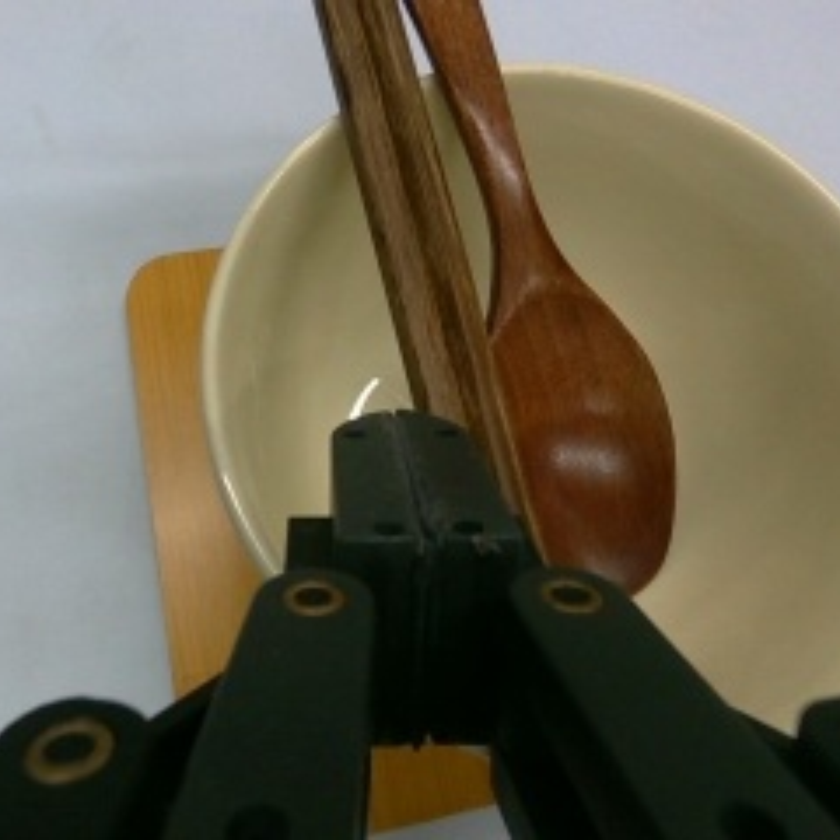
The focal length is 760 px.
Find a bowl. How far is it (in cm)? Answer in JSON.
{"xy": [799, 351], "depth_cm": 14.4}
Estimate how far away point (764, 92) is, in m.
0.236
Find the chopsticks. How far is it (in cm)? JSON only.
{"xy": [397, 194], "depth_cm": 11.0}
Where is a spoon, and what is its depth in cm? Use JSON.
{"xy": [568, 383], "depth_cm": 14.7}
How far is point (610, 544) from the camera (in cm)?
14.6
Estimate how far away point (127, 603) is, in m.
0.168
